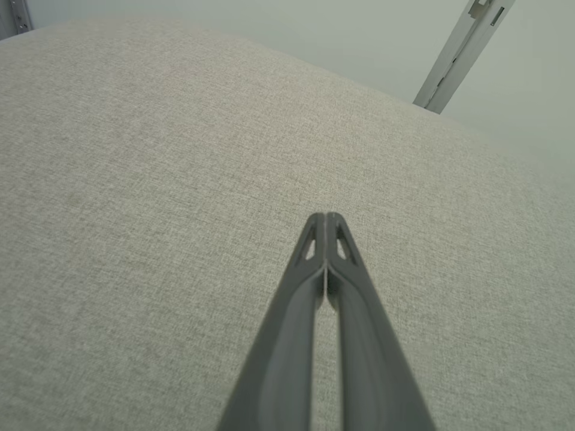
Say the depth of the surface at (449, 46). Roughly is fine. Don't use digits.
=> Fifty-five centimetres.
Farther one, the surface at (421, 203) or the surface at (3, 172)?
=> The surface at (421, 203).
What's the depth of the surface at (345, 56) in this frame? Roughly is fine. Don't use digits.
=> Sixty-one centimetres.
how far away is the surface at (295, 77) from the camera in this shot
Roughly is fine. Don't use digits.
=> Thirty-three centimetres.
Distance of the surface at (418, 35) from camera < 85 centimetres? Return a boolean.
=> True
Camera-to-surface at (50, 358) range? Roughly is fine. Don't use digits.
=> Twelve centimetres.
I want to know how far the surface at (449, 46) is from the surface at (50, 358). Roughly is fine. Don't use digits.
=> Seventy-three centimetres.
